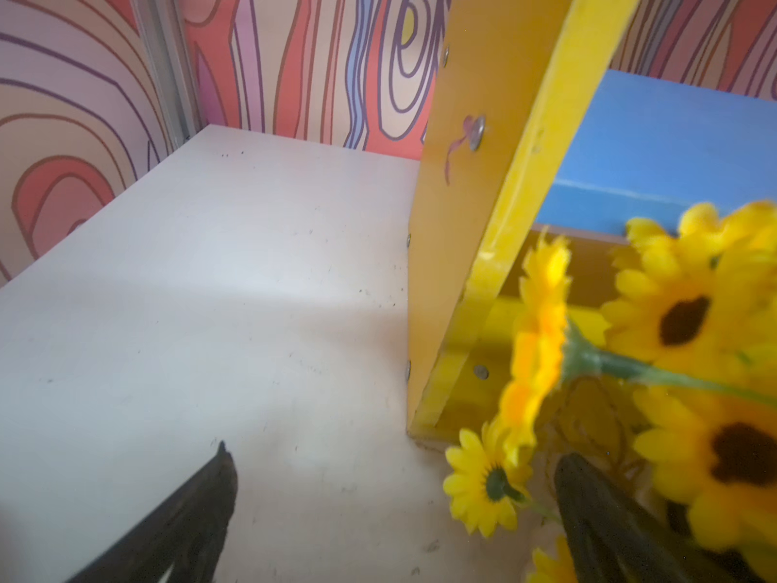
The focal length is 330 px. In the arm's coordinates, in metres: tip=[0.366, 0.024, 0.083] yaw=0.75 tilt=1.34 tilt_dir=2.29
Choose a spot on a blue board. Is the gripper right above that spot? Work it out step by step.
Blue board: pixel (672, 146)
Spot straight below the gripper: (367, 544)
Error right in the image: about 0.089 m
Error up in the image: about 0.080 m
Image right, in the arm's axes = (cos(yaw), sin(yaw)) = (cos(0.75), sin(0.75)) = (0.732, 0.682)
Image up, in the arm's axes = (-sin(yaw), cos(yaw)) = (-0.682, 0.732)
Move = error right * image right + error up * image up = 0.089 * (0.732, 0.682) + 0.080 * (-0.682, 0.732) = (0.011, 0.119) m
Goal = tip + move = (0.366, 0.024) + (0.011, 0.119) = (0.377, 0.143) m
Distance to move = sqrt(0.011^2 + 0.119^2) = 0.120 m
Lined up (within 0.02 m)? 0.120 >= 0.02, so no
